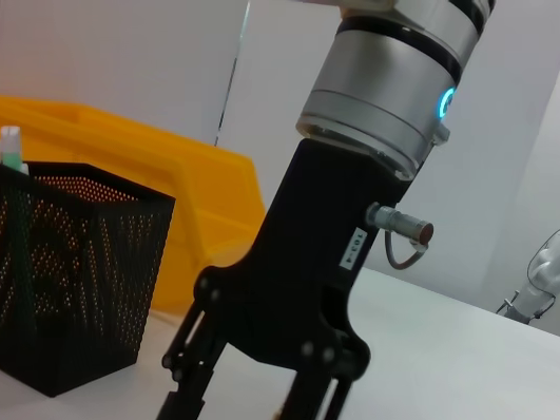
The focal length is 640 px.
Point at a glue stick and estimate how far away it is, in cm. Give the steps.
Position in the image: (11, 142)
Edge pixels: (8, 126), (11, 166)
Size in the image = √((11 - 8)² + (166 - 126)²) = 40 px
Actual size ≈ 2.1 cm
Depth = focal length · actual size / size in the image = 640 · 2.1 / 40 = 33.6 cm
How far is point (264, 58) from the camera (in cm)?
87.3
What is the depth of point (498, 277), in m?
2.542
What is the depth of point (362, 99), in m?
0.250
